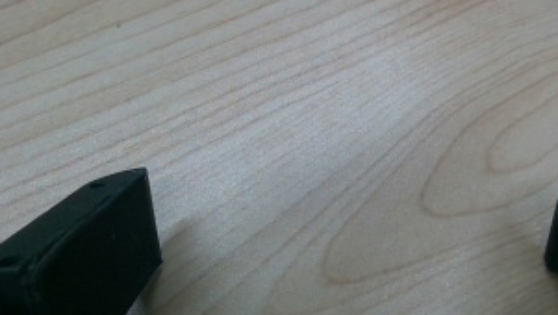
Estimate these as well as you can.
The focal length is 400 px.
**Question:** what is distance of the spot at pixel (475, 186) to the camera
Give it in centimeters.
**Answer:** about 13.1 cm

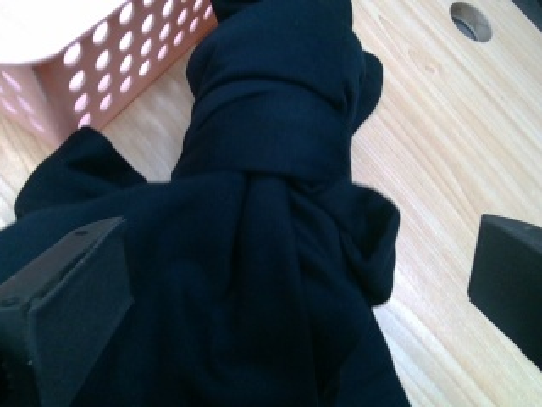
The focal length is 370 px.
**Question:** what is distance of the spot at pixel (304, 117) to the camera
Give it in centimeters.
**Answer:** about 14.1 cm

